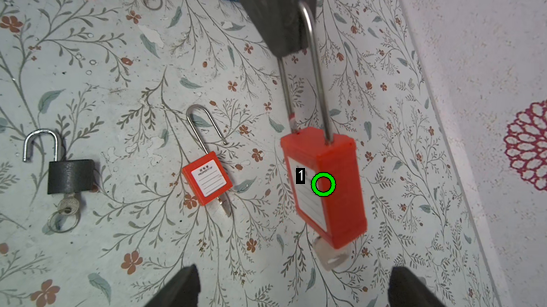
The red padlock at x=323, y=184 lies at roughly 0.10 meters from the camera.
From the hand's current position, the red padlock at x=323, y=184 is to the right.
